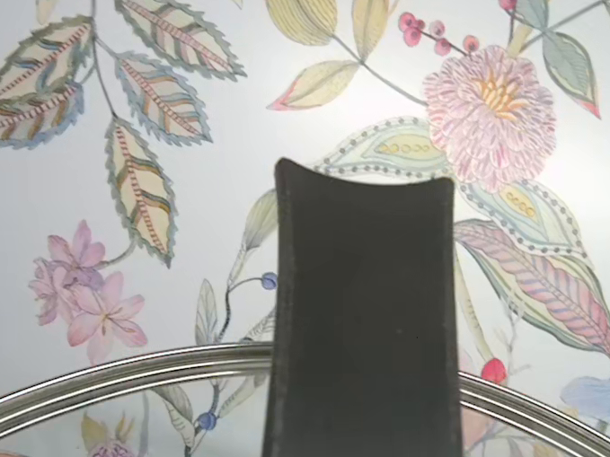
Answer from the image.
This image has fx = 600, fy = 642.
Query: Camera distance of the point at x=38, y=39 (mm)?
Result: Roughly 466 mm.
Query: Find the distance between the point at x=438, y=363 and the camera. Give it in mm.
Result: I'd say 97 mm.
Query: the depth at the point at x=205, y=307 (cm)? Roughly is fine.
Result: Estimated at 44 cm.
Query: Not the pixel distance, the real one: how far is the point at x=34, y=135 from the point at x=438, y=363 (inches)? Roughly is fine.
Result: I'd say 17 in.
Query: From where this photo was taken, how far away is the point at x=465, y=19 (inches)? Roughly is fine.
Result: About 18 in from the camera.
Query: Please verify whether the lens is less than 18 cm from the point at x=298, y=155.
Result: No
